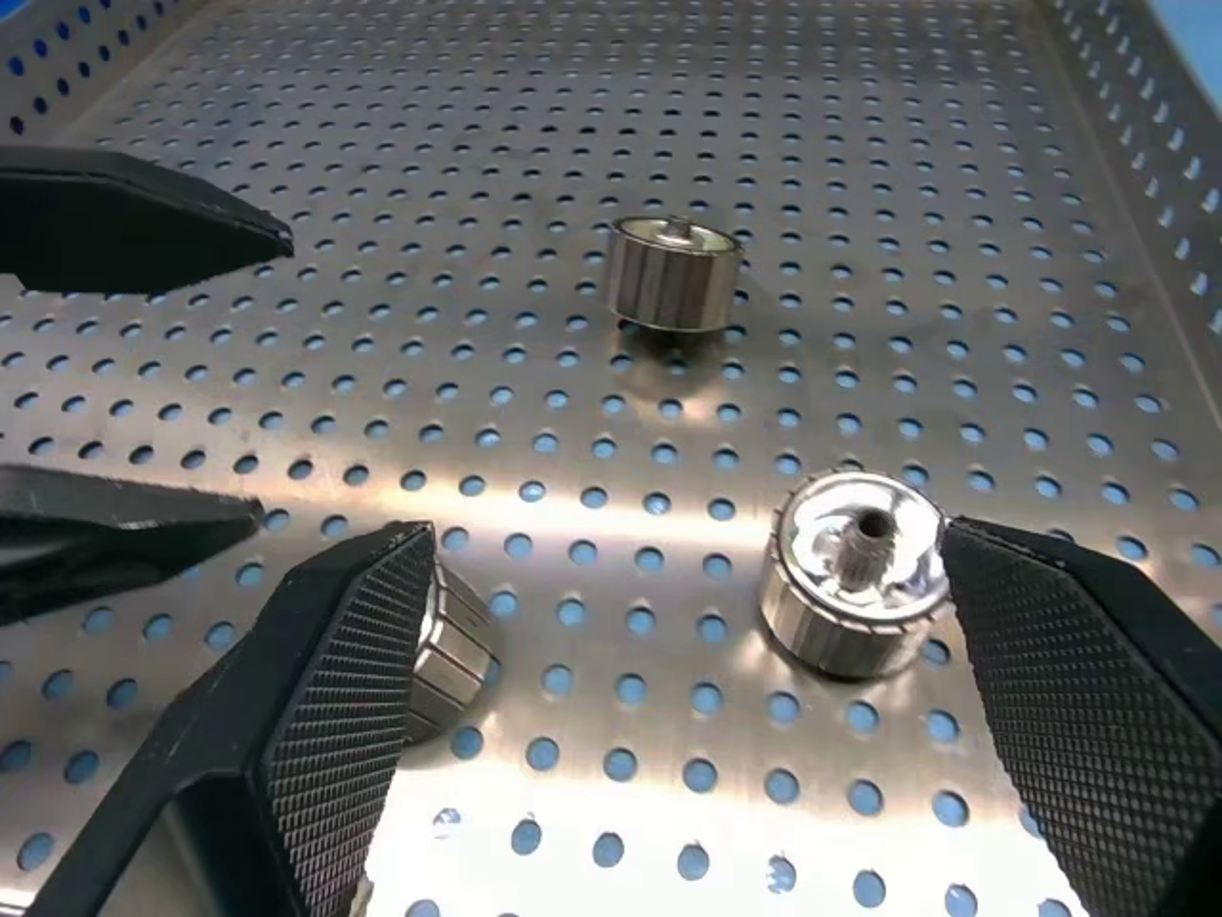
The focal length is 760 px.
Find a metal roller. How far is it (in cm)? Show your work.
Position in the image: (854, 591)
Opposite edges: (855, 472), (855, 677)
Apparent span = 677 - 472 = 205 px
True span ≈ 4.6 cm
Depth = focal length × true span / apparent span = 760 × 4.6 / 205 = 17.1 cm
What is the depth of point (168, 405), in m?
0.237
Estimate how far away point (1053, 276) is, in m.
0.253
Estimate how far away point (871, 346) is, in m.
0.236
